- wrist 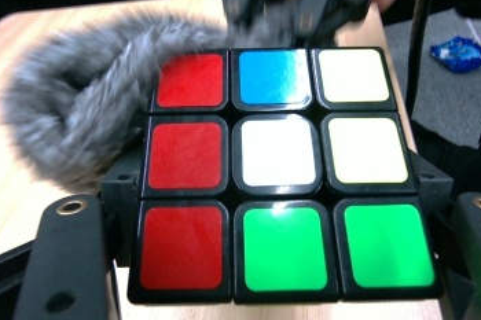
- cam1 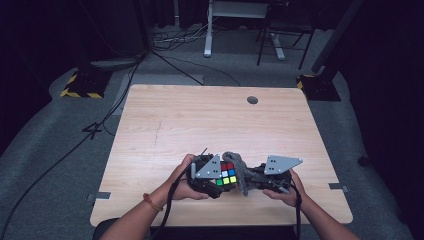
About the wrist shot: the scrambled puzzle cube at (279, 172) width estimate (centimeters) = 6.5
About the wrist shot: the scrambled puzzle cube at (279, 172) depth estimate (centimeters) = 7.2
